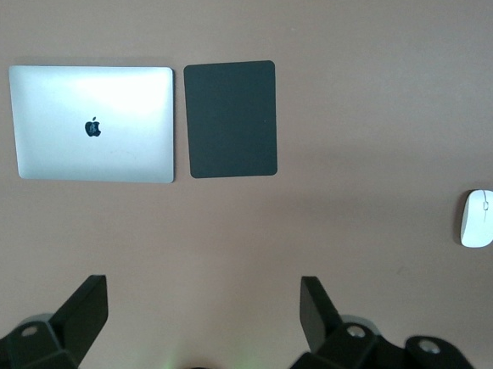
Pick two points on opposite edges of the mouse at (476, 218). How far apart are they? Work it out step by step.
Actual size ≈ 11.1 cm
Edges: (476, 190), (476, 247)
Size in the image = 247 - 190 = 57 px
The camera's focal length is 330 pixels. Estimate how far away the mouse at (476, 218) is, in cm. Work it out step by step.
Distance from the camera = focal length × actual size / size in the image = 330 × 11.1 / 57 = 64.3 cm
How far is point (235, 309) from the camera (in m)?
0.676
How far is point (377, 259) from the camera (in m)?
0.647
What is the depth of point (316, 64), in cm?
58.5
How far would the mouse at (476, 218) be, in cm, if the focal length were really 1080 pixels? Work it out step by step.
Distance from the camera = focal length × actual size / size in the image = 1080 × 11.1 / 57 = 210.3 cm
